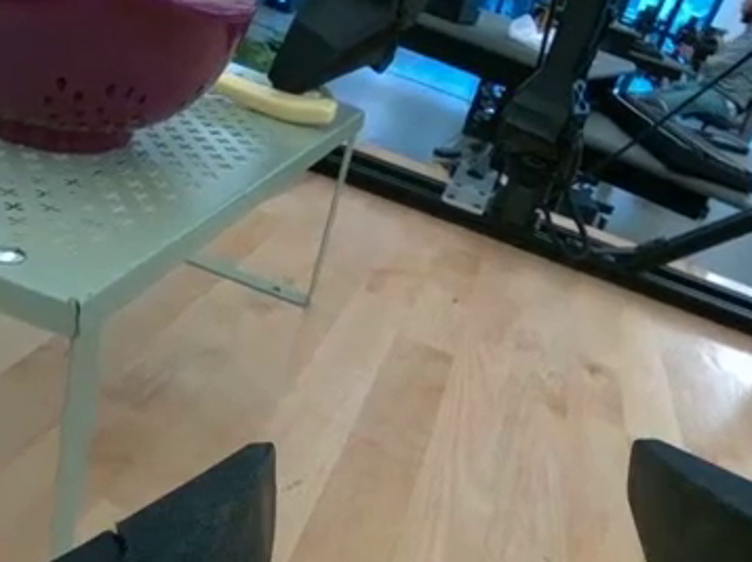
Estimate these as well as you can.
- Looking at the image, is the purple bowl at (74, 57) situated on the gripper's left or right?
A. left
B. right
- A
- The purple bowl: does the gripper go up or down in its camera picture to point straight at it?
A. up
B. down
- A
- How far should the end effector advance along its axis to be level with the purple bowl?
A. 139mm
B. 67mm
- A
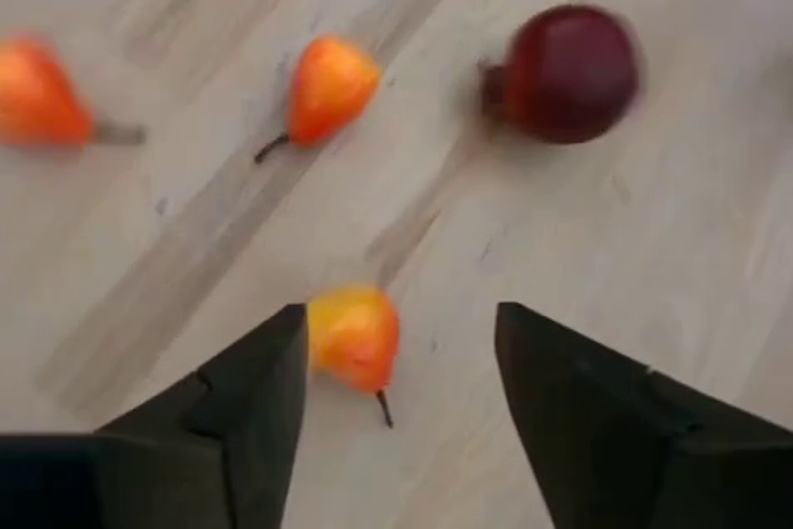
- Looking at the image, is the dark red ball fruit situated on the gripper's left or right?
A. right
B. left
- A
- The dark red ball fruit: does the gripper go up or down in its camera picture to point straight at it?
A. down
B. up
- B
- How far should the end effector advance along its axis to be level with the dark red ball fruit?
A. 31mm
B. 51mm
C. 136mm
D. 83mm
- D
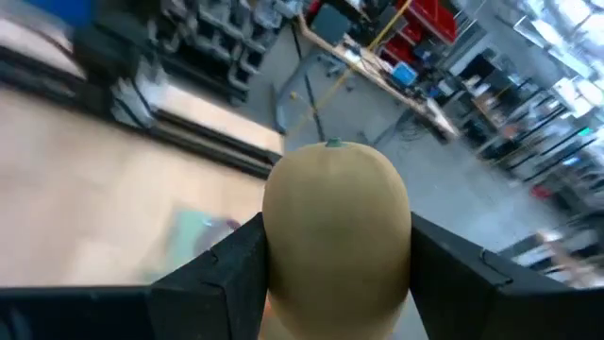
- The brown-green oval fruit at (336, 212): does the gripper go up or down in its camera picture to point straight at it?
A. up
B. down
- A
